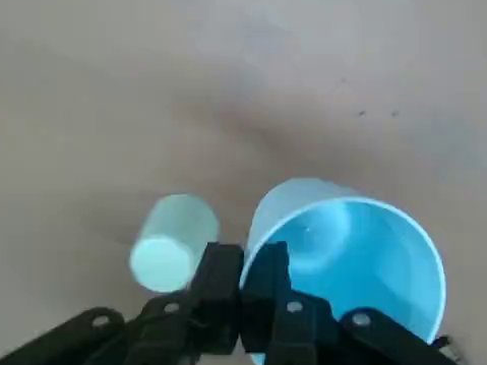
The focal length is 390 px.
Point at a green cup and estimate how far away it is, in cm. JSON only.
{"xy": [174, 243], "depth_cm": 33.8}
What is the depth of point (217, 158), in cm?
40.5
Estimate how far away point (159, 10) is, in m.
0.377
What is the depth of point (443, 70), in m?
0.379
